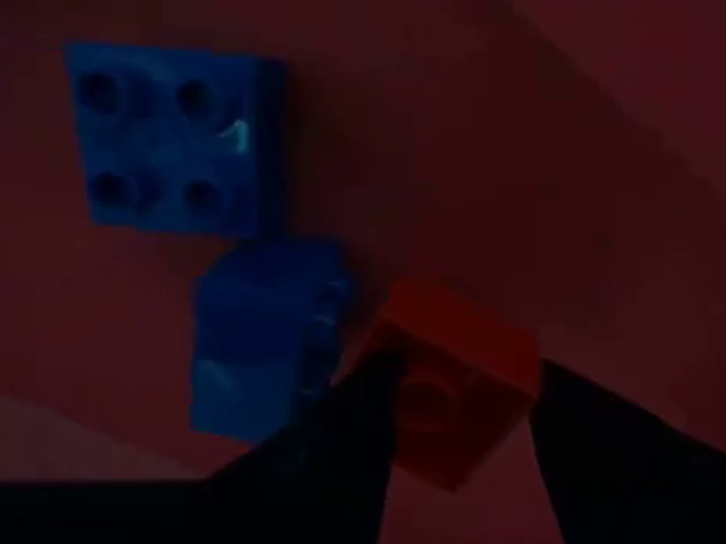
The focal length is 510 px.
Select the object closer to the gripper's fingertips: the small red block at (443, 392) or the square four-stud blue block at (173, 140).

small red block

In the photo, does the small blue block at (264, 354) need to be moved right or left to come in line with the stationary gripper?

right

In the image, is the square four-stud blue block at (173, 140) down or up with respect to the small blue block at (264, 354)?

up

